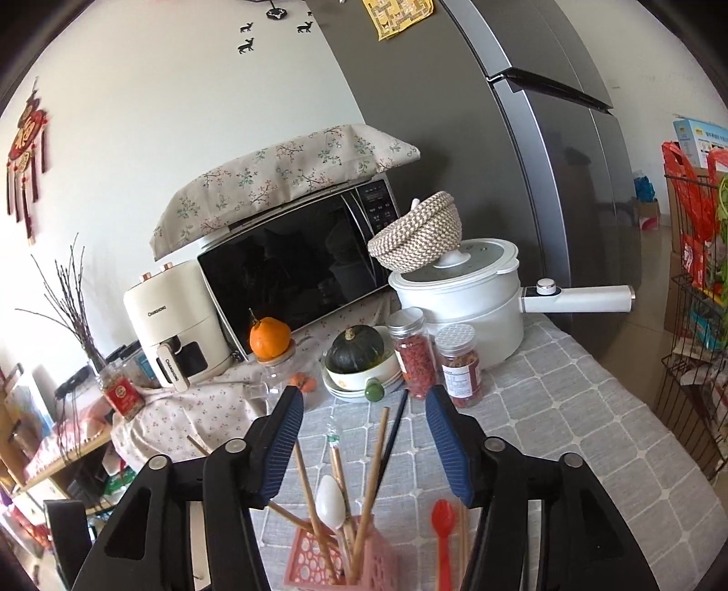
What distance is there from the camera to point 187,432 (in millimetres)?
542

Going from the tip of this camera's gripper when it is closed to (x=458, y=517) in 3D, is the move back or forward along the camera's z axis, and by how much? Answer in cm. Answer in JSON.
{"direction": "forward", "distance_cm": 11.8}

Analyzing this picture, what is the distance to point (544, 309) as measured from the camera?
396mm

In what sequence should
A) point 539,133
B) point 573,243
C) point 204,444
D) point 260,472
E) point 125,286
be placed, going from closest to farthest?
point 260,472
point 539,133
point 573,243
point 204,444
point 125,286

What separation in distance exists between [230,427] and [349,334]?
0.384 meters

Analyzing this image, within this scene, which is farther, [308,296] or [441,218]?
[308,296]

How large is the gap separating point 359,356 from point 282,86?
3.111ft

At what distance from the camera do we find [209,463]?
0.064 metres

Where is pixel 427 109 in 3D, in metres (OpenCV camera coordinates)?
(0.157, -0.538, 0.555)

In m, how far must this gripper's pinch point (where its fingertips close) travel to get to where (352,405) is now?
0.393

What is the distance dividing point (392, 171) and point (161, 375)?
0.927m

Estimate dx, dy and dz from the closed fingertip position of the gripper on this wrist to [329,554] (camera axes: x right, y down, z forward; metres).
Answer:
(-0.036, 0.188, 0.068)

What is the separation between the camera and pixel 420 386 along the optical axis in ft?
1.453

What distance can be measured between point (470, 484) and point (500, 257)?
16.74 inches

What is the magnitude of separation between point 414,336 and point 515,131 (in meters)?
0.451

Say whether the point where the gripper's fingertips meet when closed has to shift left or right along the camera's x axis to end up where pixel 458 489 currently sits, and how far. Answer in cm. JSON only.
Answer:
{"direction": "right", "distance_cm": 2.6}

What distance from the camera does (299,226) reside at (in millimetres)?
551

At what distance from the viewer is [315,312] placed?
619mm

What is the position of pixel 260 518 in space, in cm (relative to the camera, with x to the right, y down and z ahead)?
(-15.7, 29.4, 31.8)

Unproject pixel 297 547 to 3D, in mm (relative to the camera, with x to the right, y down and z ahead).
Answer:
(-62, 205, 185)

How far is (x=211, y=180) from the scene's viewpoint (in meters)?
0.442

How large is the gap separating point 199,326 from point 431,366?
1.718ft

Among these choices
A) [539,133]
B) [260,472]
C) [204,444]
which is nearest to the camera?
[260,472]

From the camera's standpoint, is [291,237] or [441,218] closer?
[441,218]

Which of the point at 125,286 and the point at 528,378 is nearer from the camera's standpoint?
the point at 528,378

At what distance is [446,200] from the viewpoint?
0.415m

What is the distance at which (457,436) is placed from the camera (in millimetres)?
80
